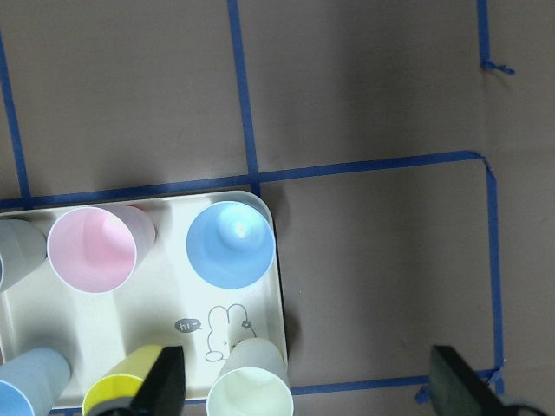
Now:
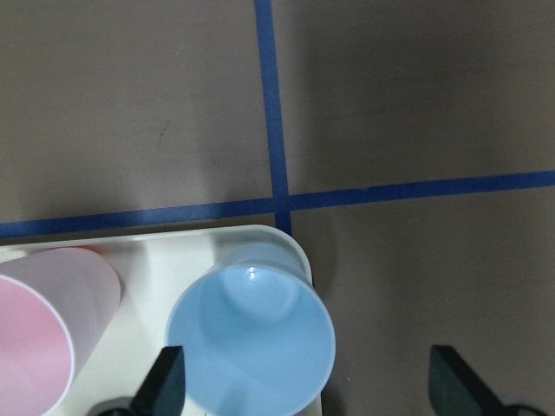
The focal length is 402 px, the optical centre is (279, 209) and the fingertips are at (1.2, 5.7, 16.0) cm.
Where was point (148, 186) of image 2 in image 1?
[172, 168]
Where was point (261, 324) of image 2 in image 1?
[241, 253]
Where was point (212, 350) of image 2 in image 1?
[211, 261]
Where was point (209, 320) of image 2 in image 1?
[209, 245]
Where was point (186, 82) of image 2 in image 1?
[193, 104]
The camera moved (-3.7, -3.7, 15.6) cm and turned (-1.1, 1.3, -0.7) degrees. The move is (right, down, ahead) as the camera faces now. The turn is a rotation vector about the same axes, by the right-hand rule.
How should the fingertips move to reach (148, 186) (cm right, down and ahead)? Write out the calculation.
In image 1: (172, 168)
Lens distortion: small
With the camera's turn undone = (172, 168) rotated by (1.1, -1.3, 0.7) degrees = (162, 159)
Disparity in y = 159 - 186 = -27 px
Pixels from centre = 159 - 209 = -50 px
Depth = (focal length · move down - pixels from centre · move ahead) / disparity = (402 · (-3.7) - (-50) · 15.6) / (-27) = (-1487.4 - (-780)) / (-27) = -707.4 / (-27) = 26.2 cm
Right of the camera = (x - centre x) · depth / focal length = (148 - 279) · 26.2 / 402 = -8.5 cm
Down from the camera = (y - centre y) · depth / focal length = (186 - 209) · 26.2 / 402 = -1.5 cm
From the fingertips = (right, down, depth) - fingertips = (-8.5, -1.5, 26.2) - (1.2, 5.7, 16.0) = (-9.7, -7.2, 10.2) cm
Between the fingers? no
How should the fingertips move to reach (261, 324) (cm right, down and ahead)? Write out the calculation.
In image 1: (241, 253)
Lens distortion: small
With the camera's turn undone = (241, 253) rotated by (1.1, -1.3, 0.7) degrees = (231, 245)
Disparity in y = 245 - 324 = -79 px
Pixels from centre = 245 - 209 = 36 px
Depth = (focal length · move down - pixels from centre · move ahead) / disparity = (402 · (-3.7) - 36 · 15.6) / (-79) = (-1487.4 - 561.6) / (-79) = -2049 / (-79) = 25.9 cm
Right of the camera = (x - centre x) · depth / focal length = (261 - 279) · 25.9 / 402 = -1.2 cm
Down from the camera = (y - centre y) · depth / focal length = (324 - 209) · 25.9 / 402 = 7.4 cm
From the fingertips = (right, down, depth) - fingertips = (-1.2, 7.4, 25.9) - (1.2, 5.7, 16.0) = (-2.4, 1.7, 9.9) cm
Between the fingers? no
